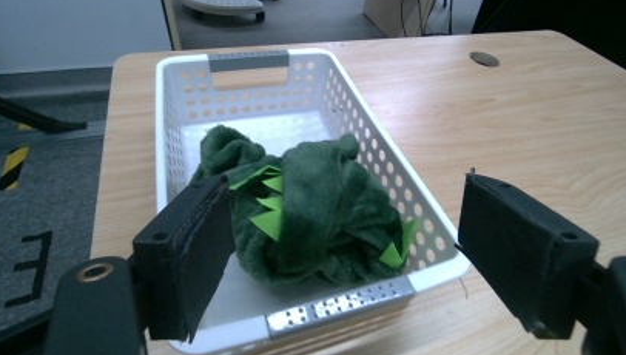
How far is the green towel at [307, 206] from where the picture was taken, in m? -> Roughly 0.189 m
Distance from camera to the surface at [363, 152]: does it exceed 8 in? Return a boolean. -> True
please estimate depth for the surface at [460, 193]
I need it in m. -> Roughly 0.334 m
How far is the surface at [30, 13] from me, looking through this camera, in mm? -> Roughly 1109 mm
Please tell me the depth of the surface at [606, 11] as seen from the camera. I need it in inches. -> Roughly 36.6 in
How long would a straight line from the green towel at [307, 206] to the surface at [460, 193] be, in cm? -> Roughly 20.8 cm
